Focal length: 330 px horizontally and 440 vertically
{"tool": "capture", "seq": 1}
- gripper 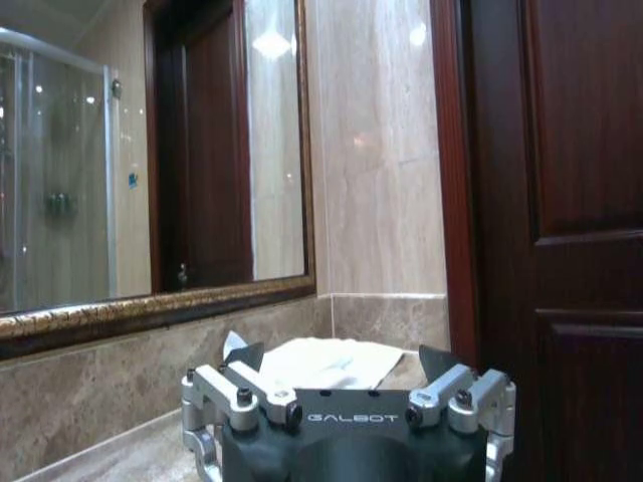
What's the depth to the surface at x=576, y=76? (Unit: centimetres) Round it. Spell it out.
Seventy-eight centimetres
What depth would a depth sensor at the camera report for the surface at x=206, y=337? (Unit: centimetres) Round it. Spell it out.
Sixty-nine centimetres
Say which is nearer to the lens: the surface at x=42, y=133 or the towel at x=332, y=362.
The towel at x=332, y=362
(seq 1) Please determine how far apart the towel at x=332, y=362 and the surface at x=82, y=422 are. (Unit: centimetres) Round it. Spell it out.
Forty-five centimetres
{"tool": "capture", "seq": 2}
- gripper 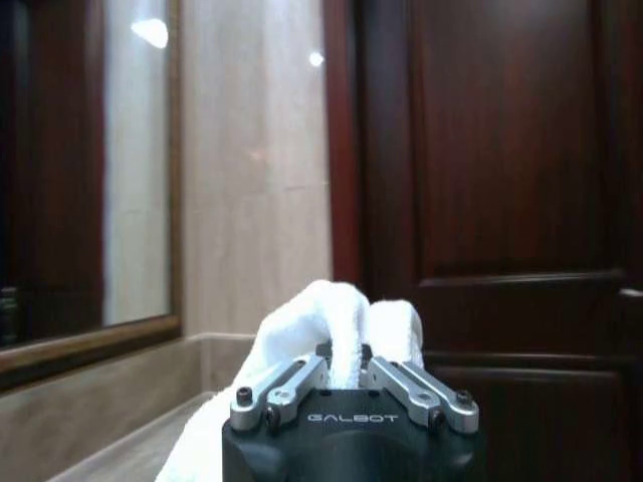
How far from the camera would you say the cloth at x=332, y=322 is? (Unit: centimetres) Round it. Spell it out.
Twenty-one centimetres
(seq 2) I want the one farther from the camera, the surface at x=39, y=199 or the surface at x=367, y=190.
The surface at x=39, y=199
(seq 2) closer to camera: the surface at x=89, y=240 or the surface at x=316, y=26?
The surface at x=316, y=26
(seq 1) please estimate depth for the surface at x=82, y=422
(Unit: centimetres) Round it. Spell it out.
Fifty-one centimetres
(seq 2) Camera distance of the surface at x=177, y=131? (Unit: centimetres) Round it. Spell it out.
Eighty-three centimetres
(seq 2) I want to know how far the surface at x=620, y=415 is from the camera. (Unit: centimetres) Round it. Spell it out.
Sixty-nine centimetres
